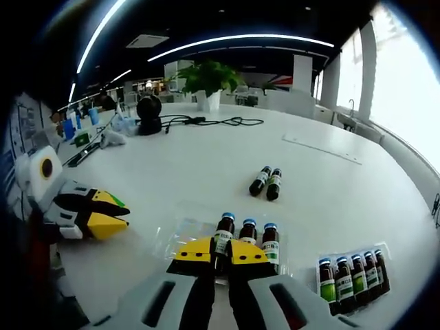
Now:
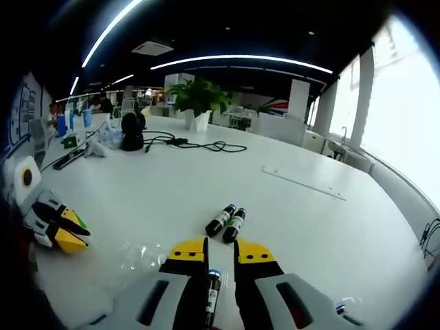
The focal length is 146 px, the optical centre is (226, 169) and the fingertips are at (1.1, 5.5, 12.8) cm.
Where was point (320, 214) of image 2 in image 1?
[343, 175]
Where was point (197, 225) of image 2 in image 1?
[238, 188]
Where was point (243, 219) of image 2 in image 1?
[281, 178]
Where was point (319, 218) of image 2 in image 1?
[342, 179]
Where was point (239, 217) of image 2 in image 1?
[277, 176]
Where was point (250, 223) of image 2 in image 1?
[285, 184]
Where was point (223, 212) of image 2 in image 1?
[261, 173]
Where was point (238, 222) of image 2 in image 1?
[277, 180]
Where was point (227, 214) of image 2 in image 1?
[265, 174]
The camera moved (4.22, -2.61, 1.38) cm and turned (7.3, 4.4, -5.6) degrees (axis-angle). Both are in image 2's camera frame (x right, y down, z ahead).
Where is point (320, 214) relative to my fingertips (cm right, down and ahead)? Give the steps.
Match in image 1: (343, 175)
Lens distortion: too large to triangulate
Estimated depth ≈ 26.7 cm
Right of the camera ≈ 21.3 cm
Down from the camera ≈ 10.2 cm
Offset = (right, down, depth) - fingertips = (21.3, 10.2, 26.7) - (1.1, 5.5, 12.8) = (20.2, 4.7, 13.9) cm
Would the fingertips close on that exact spot? no
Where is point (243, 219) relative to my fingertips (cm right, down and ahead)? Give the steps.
Match in image 1: (281, 178)
Lens distortion: too large to triangulate
Estimated depth ≈ 22.2 cm
Right of the camera ≈ 2.8 cm
Down from the camera ≈ 8.0 cm
Offset = (right, down, depth) - fingertips = (2.8, 8.0, 22.2) - (1.1, 5.5, 12.8) = (1.7, 2.5, 9.4) cm
Would the fingertips close on that exact spot? no
